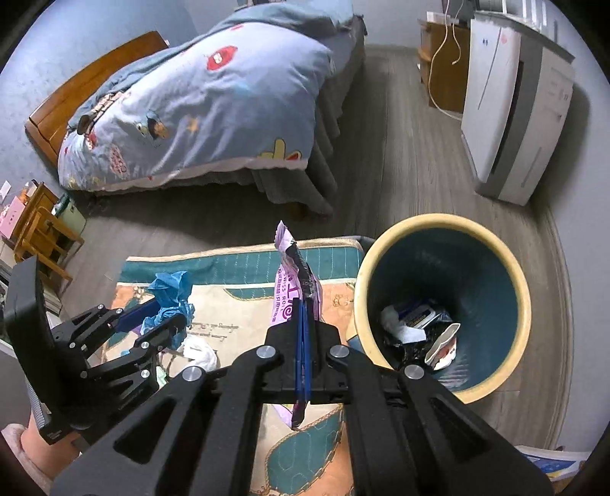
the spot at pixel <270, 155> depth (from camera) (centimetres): 38
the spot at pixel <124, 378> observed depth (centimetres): 11
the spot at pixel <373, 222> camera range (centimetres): 64
